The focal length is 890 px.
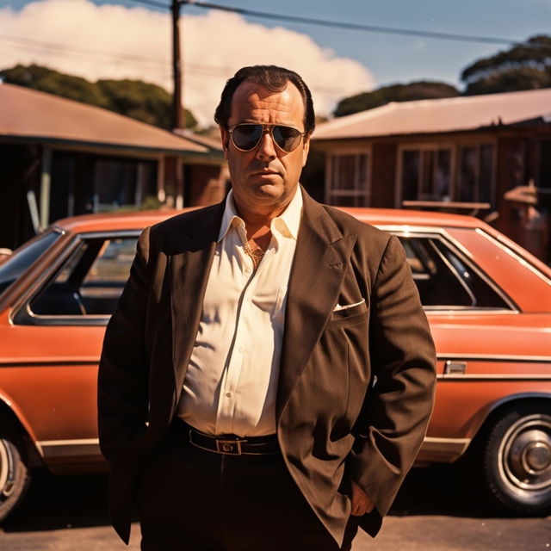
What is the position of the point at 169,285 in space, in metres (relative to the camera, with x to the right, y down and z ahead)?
(-0.29, 0.03, 2.42)

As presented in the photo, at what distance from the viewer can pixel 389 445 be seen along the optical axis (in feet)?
7.62

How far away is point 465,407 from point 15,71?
6512cm

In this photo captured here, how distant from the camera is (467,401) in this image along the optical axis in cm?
464

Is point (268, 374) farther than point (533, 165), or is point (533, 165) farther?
point (533, 165)

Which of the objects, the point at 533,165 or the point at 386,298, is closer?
the point at 386,298

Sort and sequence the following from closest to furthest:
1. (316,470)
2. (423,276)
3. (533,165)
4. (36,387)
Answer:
(316,470) < (36,387) < (423,276) < (533,165)

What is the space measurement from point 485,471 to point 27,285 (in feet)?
8.46

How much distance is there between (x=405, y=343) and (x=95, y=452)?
8.34ft

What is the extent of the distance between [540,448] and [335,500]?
276cm

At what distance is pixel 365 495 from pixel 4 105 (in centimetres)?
1962

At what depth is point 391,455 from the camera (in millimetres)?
2324

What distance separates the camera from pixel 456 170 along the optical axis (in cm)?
2341

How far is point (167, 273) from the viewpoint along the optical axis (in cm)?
244

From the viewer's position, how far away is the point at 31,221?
794 inches

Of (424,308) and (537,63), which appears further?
(537,63)

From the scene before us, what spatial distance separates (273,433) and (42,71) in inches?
2577

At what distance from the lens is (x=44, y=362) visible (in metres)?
4.41

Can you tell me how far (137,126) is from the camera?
2241 centimetres

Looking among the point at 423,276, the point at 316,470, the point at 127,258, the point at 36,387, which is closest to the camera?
the point at 316,470

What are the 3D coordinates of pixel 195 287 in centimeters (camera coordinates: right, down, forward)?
(-21, 3, 237)

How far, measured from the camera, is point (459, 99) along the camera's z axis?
28.0 meters

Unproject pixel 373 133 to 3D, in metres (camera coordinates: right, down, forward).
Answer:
(2.68, -3.91, 24.52)
